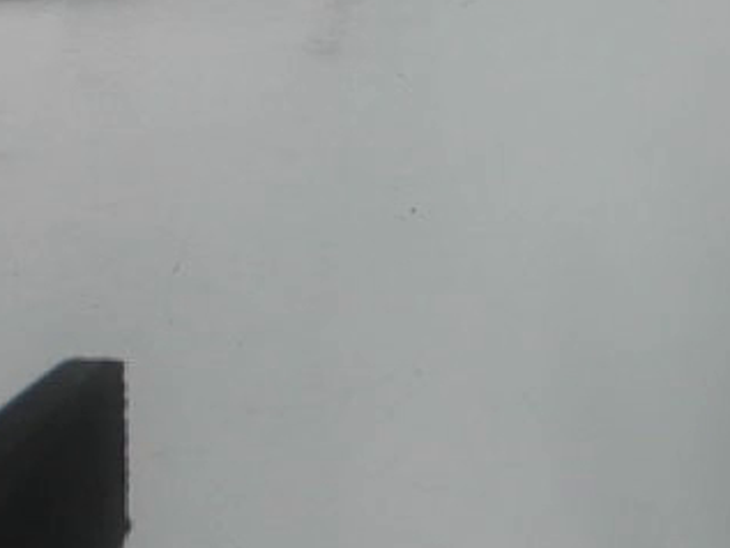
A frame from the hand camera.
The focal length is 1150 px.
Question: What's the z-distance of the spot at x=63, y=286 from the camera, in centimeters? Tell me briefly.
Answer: Looking through the camera, the spot at x=63, y=286 is about 44.2 cm away.

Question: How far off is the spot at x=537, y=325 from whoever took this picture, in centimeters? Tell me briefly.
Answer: The spot at x=537, y=325 sits 41.1 cm from the camera.

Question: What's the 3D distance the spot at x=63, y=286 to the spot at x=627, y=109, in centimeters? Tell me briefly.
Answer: Measured point to point, the spot at x=63, y=286 and the spot at x=627, y=109 are 23.3 cm apart.

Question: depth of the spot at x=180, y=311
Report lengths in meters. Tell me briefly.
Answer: In this image, the depth of the spot at x=180, y=311 is roughly 0.430 m.

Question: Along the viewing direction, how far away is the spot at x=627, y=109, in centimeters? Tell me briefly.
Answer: In this image, the depth of the spot at x=627, y=109 is roughly 46.6 cm.

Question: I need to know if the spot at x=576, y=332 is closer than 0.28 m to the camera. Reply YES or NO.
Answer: NO

